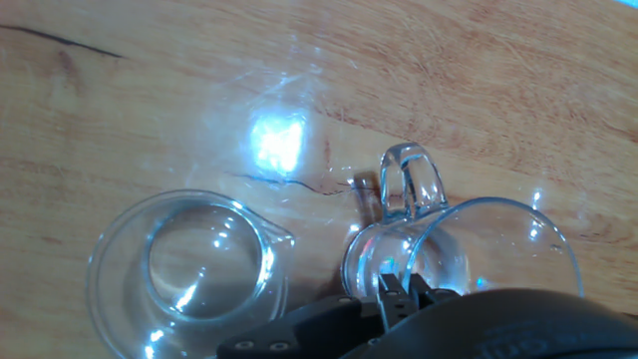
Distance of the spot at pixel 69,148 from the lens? Roughly 29.3 centimetres
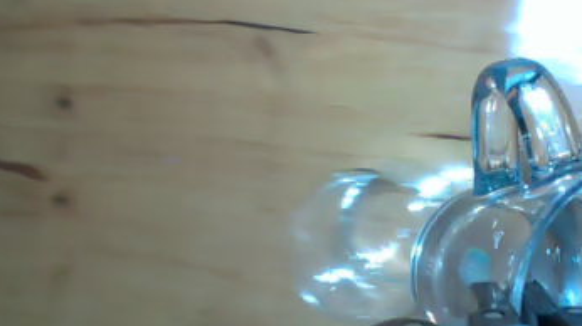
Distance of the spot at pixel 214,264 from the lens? Roughly 55.4 centimetres
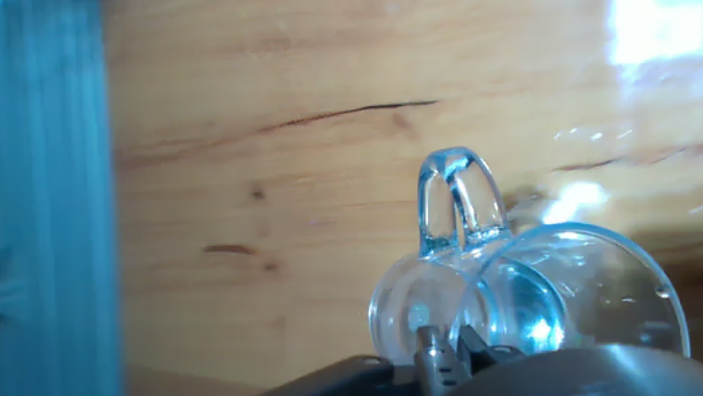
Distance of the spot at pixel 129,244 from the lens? Roughly 67.1 centimetres
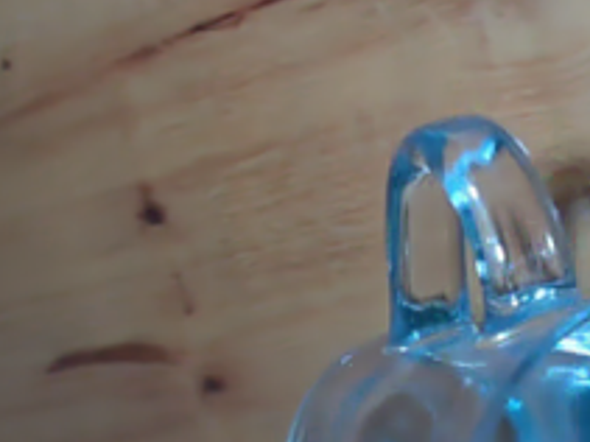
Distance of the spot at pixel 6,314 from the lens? Roughly 53.7 centimetres
